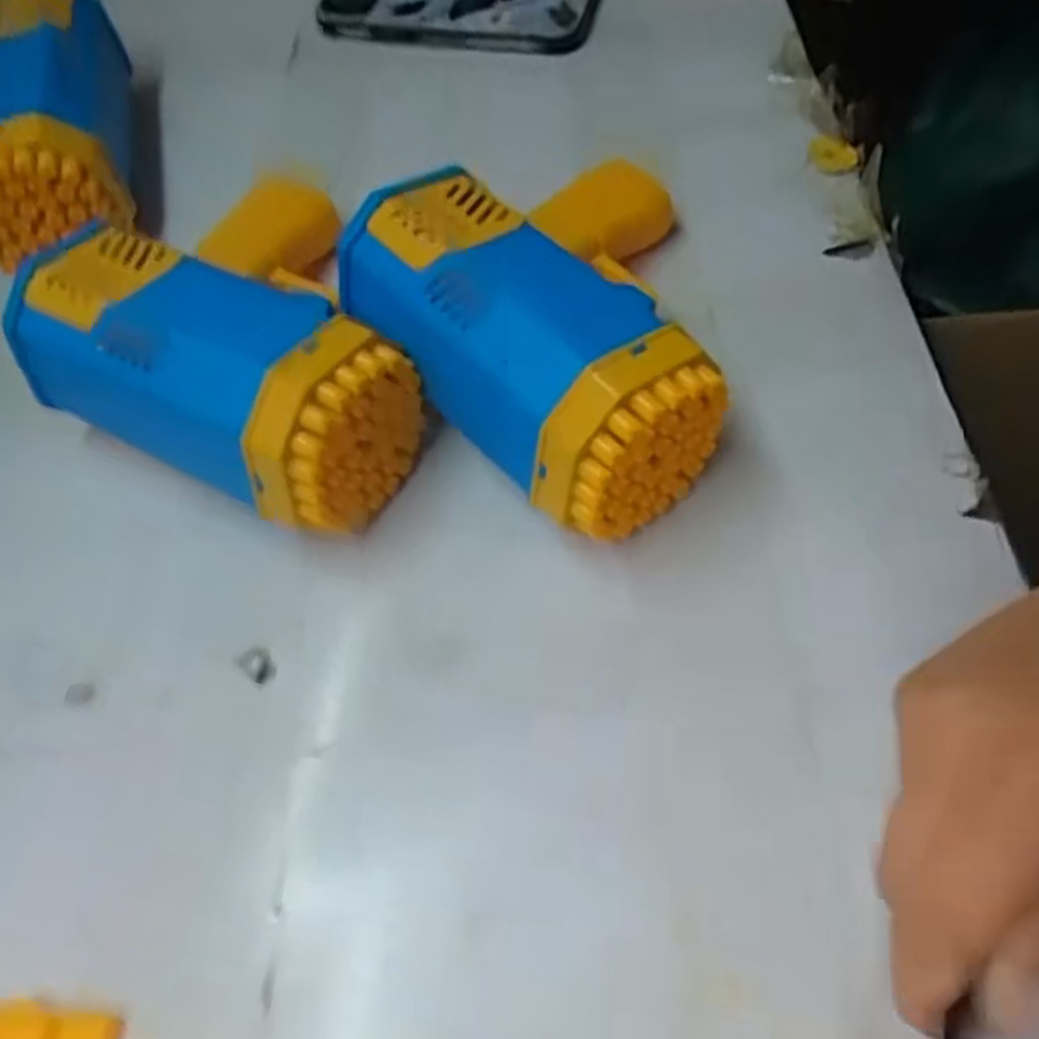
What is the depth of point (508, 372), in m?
0.32
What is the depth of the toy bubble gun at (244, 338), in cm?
37.1
